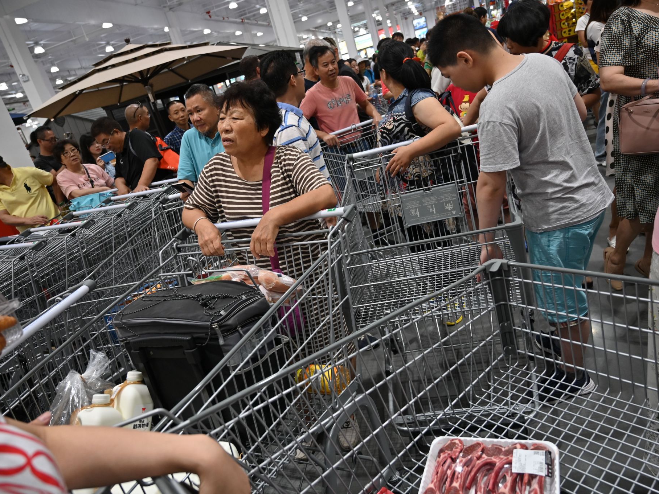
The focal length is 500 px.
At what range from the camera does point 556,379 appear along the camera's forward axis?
1.54 m

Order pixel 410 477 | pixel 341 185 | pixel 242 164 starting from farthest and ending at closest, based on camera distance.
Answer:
pixel 341 185, pixel 242 164, pixel 410 477

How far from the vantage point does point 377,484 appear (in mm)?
1396

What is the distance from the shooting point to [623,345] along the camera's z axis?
2.54m

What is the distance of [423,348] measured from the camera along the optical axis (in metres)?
1.62

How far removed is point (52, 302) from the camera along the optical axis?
10.3ft

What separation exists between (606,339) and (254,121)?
2181 mm

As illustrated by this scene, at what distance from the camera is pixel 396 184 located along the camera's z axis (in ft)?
10.00

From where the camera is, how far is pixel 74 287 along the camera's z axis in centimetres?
239

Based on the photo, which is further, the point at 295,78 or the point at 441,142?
the point at 295,78

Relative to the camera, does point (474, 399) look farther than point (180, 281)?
No

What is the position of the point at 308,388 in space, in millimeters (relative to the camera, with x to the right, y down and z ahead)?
(-60, 403, 1425)

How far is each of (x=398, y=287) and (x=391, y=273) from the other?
5.4 inches

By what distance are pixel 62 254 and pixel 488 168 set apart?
9.64ft

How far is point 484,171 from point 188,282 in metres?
1.50

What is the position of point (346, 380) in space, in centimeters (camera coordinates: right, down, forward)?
(5, 39, 145)

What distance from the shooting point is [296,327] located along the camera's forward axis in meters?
1.95

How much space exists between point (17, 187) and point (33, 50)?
2031 centimetres

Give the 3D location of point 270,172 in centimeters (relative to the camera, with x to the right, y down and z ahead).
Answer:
(-29, -37, 251)

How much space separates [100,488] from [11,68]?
94.8 ft

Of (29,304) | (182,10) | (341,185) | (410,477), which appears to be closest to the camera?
(410,477)

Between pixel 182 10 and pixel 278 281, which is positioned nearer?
pixel 278 281

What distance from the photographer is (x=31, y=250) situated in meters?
3.39
